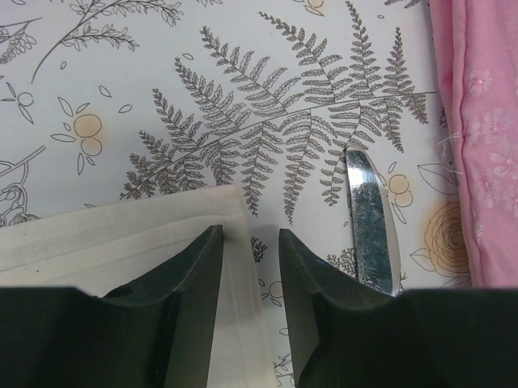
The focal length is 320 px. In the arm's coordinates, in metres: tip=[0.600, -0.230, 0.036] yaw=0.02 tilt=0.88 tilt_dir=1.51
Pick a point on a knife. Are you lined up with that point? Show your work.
Knife: pixel (376, 246)
Where the gripper would land, going straight down: (248, 233)
Gap right in the image ≈ 0.065 m
Gap up in the image ≈ -0.006 m
Image right, in the arm's axes = (cos(yaw), sin(yaw)) = (cos(0.02), sin(0.02)) = (1.000, 0.020)
Image up, in the arm's axes = (-sin(yaw), cos(yaw)) = (-0.020, 1.000)
Move = gap right × image right + gap up × image up = 0.065 × (1.000, 0.020) + (-0.006) × (-0.020, 1.000) = (0.065, -0.005) m
New position = tip + move = (0.600, -0.230) + (0.065, -0.005) = (0.665, -0.235) m
Length of the move = √(0.065² + (-0.005)²) = 0.065 m
Lined up (within 0.02 m)? 0.065 ≥ 0.02, so no
